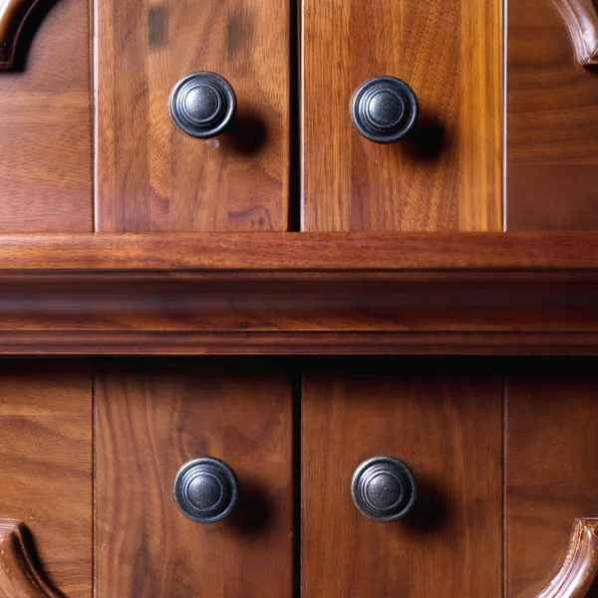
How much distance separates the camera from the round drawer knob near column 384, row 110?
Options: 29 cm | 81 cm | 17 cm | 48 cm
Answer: 48 cm
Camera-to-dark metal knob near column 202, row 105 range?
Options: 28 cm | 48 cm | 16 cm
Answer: 48 cm
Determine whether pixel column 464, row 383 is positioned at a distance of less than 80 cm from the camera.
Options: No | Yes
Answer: Yes
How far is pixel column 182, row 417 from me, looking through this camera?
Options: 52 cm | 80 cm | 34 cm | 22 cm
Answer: 52 cm
